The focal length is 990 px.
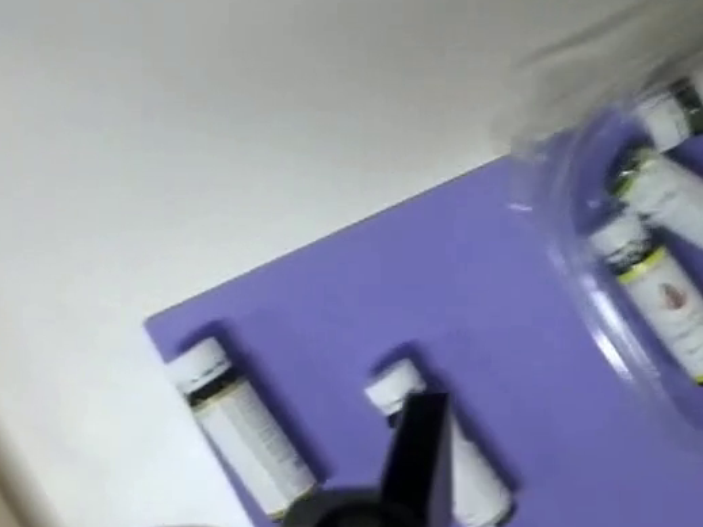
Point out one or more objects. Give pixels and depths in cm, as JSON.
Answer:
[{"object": "flat rectangular purple mat", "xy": [551, 370], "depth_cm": 40.9}]

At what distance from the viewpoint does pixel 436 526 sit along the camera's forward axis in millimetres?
130

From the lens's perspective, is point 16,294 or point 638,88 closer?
point 638,88

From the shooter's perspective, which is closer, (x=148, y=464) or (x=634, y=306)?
(x=634, y=306)

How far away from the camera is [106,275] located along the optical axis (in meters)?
0.421

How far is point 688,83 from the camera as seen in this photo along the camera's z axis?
373mm

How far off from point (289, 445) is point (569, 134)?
170 mm

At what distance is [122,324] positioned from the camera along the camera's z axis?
42.3cm

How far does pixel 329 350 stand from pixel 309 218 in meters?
0.054

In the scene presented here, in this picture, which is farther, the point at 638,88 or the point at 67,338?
the point at 67,338

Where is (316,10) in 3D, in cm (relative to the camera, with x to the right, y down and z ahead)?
(-1.2, -9.8, 40.2)

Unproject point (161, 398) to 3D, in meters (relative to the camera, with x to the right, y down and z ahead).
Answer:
(-0.075, 0.056, 0.425)

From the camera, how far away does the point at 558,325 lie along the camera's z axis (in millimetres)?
406

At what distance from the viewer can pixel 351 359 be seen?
1.363ft

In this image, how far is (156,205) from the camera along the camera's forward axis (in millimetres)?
416

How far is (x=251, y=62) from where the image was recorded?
0.406 metres

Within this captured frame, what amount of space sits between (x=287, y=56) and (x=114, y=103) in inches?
2.72

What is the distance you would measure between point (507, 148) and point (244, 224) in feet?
0.359
